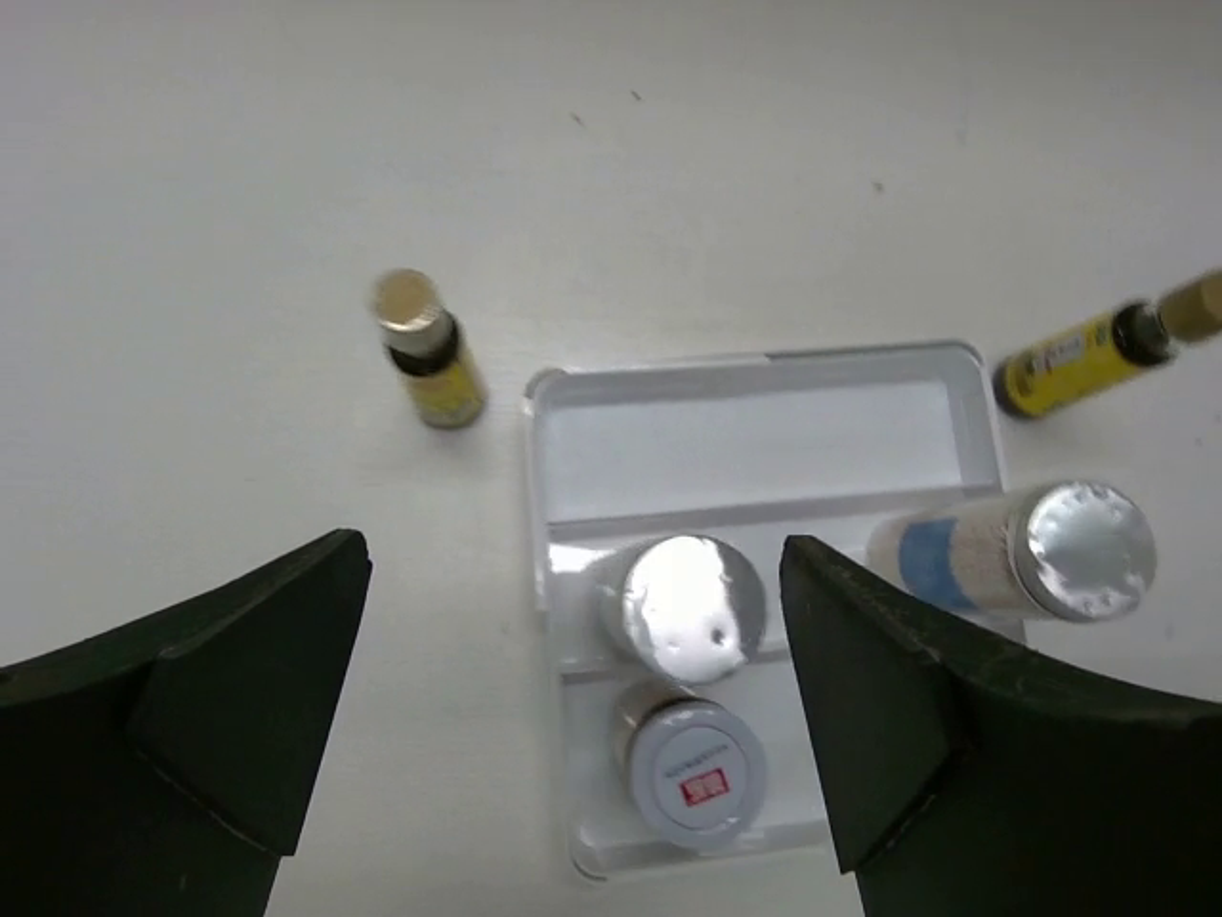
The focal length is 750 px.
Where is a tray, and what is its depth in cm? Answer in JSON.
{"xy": [757, 449], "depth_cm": 45.5}
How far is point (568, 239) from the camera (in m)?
0.475
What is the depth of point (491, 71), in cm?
49.1
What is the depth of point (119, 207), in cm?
45.8
